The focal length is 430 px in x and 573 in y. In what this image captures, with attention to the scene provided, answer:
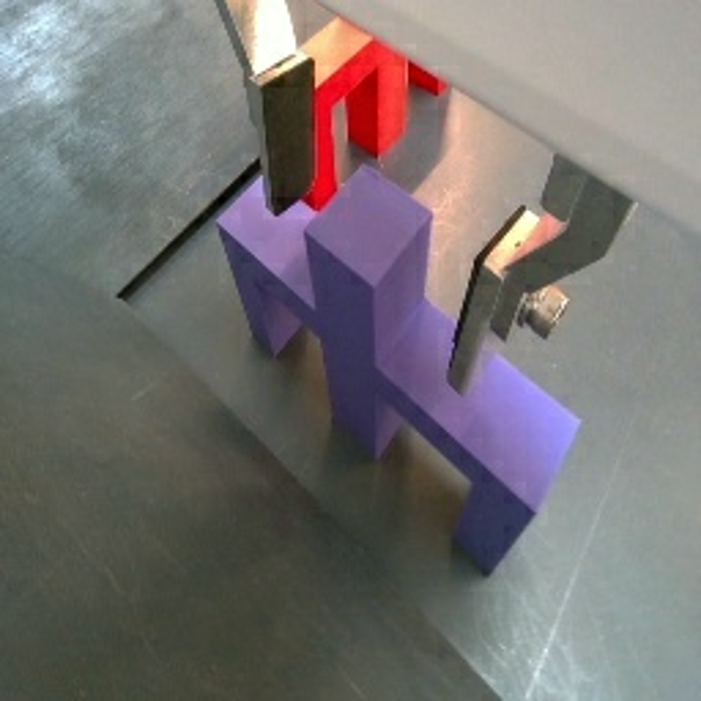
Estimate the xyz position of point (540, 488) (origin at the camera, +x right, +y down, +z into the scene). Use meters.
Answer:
(0.062, 0.031, 0.132)

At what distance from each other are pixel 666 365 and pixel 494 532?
0.455 ft

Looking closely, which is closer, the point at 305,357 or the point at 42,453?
the point at 42,453

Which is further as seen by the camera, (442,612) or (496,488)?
(442,612)

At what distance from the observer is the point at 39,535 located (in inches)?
4.58

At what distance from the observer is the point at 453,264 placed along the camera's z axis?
26.1 cm

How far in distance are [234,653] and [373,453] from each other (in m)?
0.10

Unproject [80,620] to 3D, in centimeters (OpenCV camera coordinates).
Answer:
(-6.5, 5.0, 10.5)

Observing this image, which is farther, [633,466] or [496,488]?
[633,466]

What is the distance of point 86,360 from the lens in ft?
0.62

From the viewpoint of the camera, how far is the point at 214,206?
29.5 cm

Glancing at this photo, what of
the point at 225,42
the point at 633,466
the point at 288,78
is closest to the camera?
the point at 288,78

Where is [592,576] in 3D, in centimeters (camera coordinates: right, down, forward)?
(10.8, 7.2, 18.2)

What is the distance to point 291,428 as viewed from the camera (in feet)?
0.73

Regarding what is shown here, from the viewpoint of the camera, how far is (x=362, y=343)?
0.504 ft

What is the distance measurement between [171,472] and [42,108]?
7.46 inches

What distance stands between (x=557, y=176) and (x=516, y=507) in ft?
0.26

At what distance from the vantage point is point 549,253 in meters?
0.10

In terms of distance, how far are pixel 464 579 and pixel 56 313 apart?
8.36 inches

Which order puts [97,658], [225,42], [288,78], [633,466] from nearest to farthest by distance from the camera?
[97,658], [288,78], [633,466], [225,42]

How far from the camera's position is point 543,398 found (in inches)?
5.72

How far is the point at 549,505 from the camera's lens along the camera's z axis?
0.645 feet

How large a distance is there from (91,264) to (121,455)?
0.14 m
